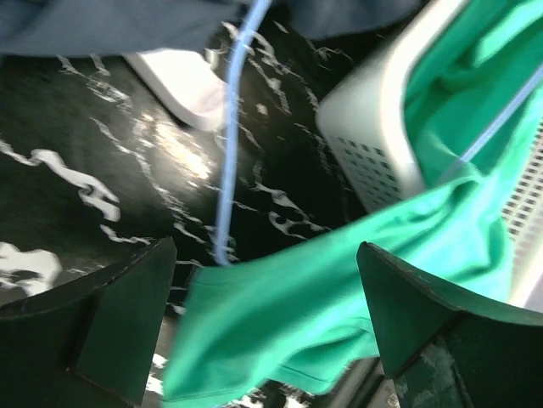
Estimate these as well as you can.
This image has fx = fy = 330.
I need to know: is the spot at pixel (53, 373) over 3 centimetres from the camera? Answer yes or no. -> Yes
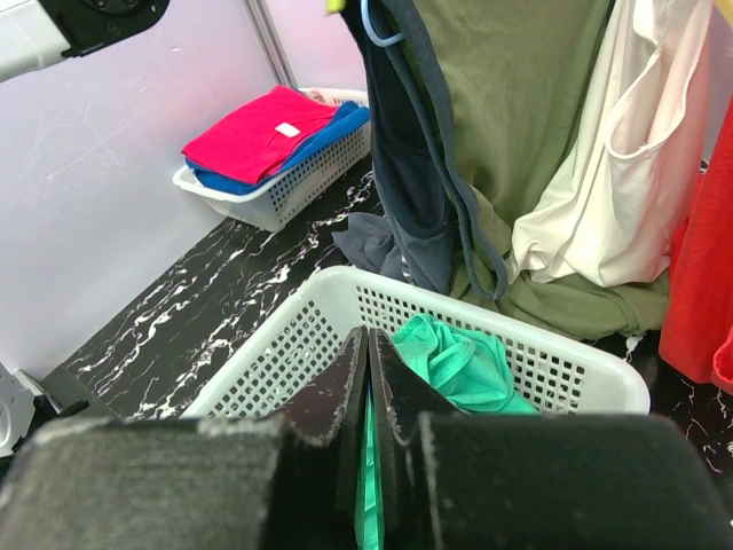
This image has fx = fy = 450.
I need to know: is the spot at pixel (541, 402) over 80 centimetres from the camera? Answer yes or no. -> No
